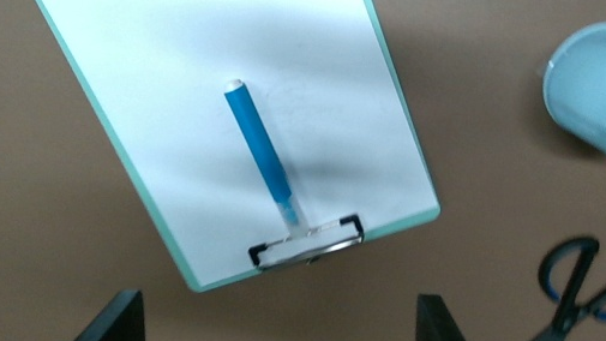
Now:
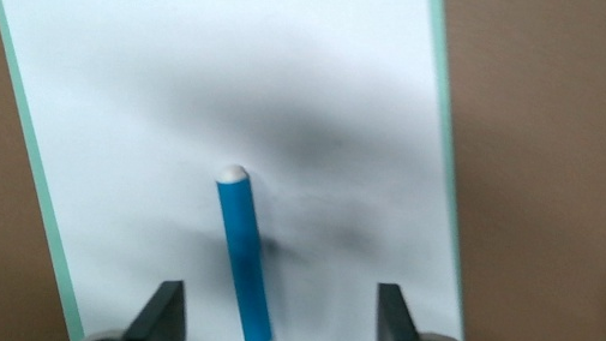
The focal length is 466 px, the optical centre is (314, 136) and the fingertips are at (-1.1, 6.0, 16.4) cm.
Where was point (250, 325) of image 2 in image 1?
[273, 186]
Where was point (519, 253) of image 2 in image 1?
[449, 93]
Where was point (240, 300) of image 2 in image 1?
[262, 170]
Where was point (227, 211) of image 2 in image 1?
[236, 111]
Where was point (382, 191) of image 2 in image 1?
[340, 73]
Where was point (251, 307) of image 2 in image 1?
[271, 173]
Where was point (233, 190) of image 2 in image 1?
[236, 95]
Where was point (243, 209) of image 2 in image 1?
[246, 108]
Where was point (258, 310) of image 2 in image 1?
[276, 174]
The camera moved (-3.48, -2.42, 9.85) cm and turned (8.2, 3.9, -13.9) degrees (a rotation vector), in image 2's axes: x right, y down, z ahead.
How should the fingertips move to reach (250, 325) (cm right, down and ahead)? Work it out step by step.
In image 1: (273, 186)
Lens distortion: small
With the camera's turn undone = (273, 186) rotated by (-8.2, -3.9, 13.9) degrees = (220, 239)
Shift in y = 239 − 325 = -86 px
Pixels from centre = 239 − 136 = 103 px
Depth = (focal length × move down − pixels from centre × move ahead) / shift = (466 × (-2.42) − 103 × 9.85) / (-86) = (-1127.72 − 1014.55) / (-86) = -2142.27 / (-86) = 24.9 cm
Right of the camera = (x − centre x) × depth / focal length = (250 − 314) × 24.9 / 466 = -3.4 cm
Down from the camera = (y − centre y) × depth / focal length = (325 − 136) × 24.9 / 466 = 10.1 cm
From the fingertips = (right, down, depth) − fingertips = (-3.4, 10.1, 24.9) − (-1.1, 6.0, 16.4) = (-2.3, 4.1, 8.5) cm
If I closed now, would that point be between the fingertips? no
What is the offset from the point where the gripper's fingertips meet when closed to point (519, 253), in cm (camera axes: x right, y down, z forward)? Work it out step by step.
In image 1: (449, 93)
Lens distortion: small
With the camera's turn undone = (449, 93) rotated by (-8.2, -3.9, 13.9) degrees = (414, 189)
Shift in x = 414 − 519 = -105 px
Pixels from centre = 414 − 314 = 100 px
Depth = (focal length × move right − pixels from centre × move ahead) / shift = (466 × (-3.48) − 100 × 9.85) / (-105) = (-1621.68 − 985) / (-105) = -2606.68 / (-105) = 24.8 cm
Right of the camera = (x − centre x) × depth / focal length = (519 − 314) × 24.8 / 466 = 10.9 cm
Down from the camera = (y − centre y) × depth / focal length = (253 − 136) × 24.8 / 466 = 6.2 cm
From the fingertips = (right, down, depth) − fingertips = (10.9, 6.2, 24.8) − (-1.1, 6.0, 16.4) = (12.0, 0.2, 8.4) cm
If I closed now, would that point be between the fingertips? no
